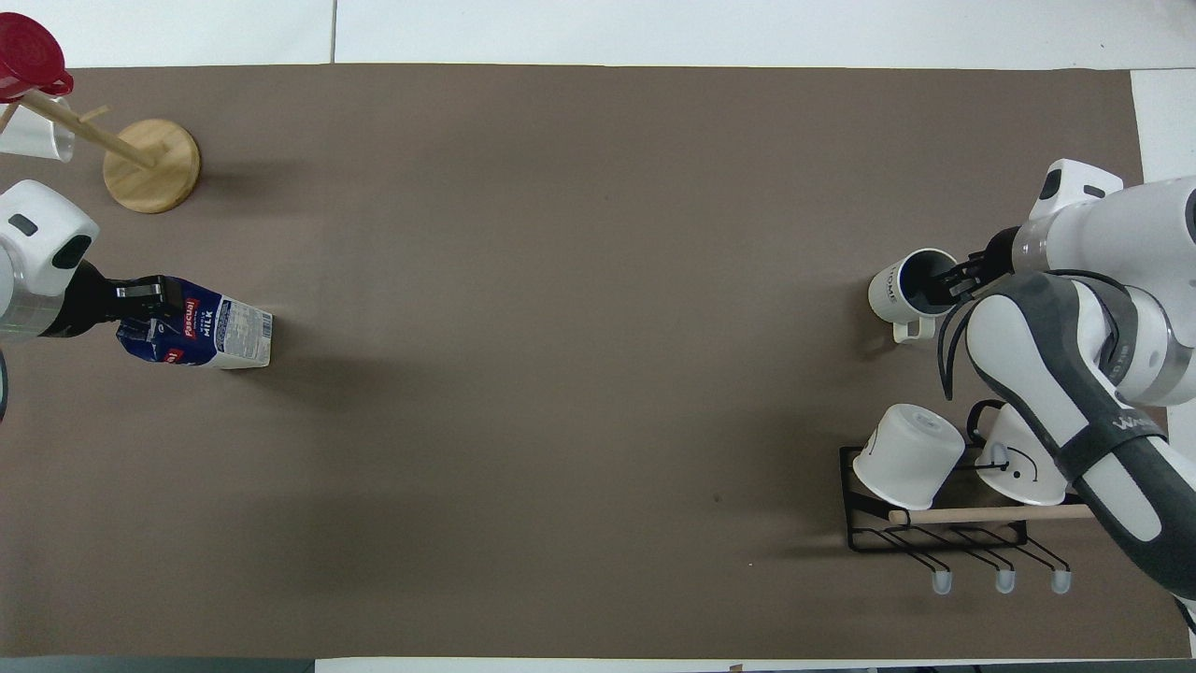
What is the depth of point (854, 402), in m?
0.85
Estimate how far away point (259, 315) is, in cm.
82.1
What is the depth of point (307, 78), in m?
0.89
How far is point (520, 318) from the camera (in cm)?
86.0
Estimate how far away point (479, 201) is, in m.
0.88
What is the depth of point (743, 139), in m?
0.89
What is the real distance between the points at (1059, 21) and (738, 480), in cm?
79.5
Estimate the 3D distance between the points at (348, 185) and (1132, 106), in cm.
109.1
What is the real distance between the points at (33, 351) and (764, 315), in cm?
97.7
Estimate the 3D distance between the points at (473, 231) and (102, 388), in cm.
53.3
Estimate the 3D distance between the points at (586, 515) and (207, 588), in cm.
48.9
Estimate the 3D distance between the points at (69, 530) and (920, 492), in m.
1.05
